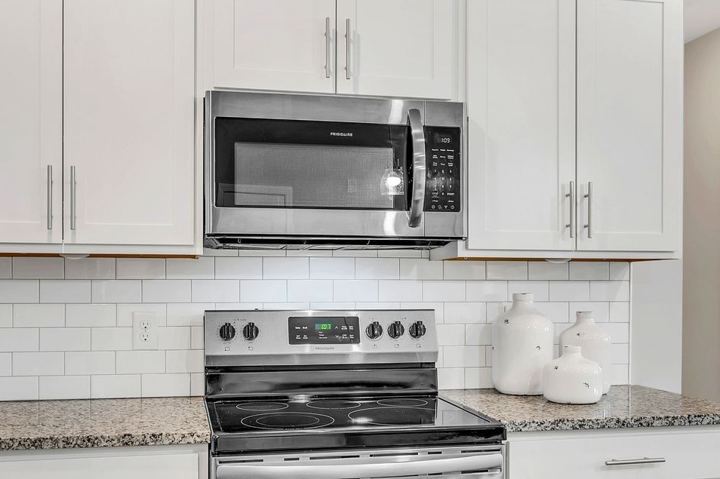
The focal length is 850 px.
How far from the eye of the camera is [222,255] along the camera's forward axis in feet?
8.84

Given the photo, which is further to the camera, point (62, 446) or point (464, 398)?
point (464, 398)

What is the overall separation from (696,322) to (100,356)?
3.36m

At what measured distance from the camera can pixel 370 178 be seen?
2467 millimetres

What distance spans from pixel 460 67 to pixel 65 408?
1541 millimetres

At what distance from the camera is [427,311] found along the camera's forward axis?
9.17ft

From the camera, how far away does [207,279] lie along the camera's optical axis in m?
2.67

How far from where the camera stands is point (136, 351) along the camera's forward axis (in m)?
2.62

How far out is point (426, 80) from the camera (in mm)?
2545

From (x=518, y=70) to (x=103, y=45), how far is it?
4.03 ft

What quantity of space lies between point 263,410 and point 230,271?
1.57 feet

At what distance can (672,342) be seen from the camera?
10.3ft

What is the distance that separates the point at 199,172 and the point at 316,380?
0.75m

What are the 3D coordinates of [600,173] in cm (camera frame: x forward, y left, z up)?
(272, -76, 20)

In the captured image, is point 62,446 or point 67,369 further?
point 67,369

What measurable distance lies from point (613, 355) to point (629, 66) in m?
1.00

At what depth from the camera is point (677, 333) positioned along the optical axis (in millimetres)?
3162

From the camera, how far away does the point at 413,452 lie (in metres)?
2.13

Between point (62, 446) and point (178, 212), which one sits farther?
point (178, 212)

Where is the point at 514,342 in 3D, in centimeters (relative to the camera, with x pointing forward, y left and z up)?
(272, -49, -33)

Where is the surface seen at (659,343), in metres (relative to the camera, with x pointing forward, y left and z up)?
(3.13, -1.10, -0.39)
